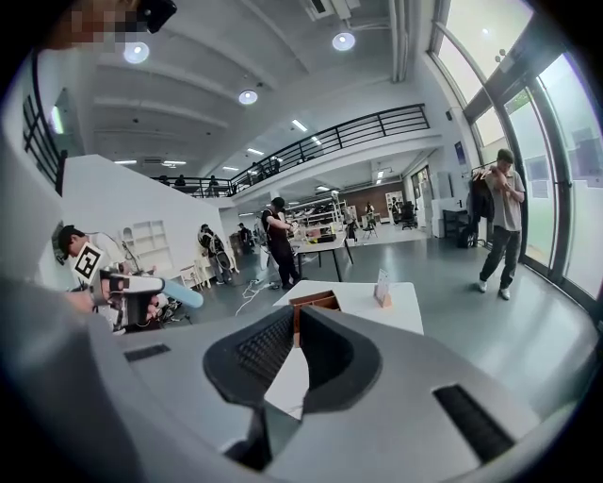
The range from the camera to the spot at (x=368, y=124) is 3.13 meters.
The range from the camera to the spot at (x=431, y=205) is 3.11 meters.
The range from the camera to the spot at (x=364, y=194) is 5.39 meters.
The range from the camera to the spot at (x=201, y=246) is 3.44 meters.
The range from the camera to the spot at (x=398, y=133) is 2.68 meters.
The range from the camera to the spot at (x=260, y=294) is 2.44 meters.
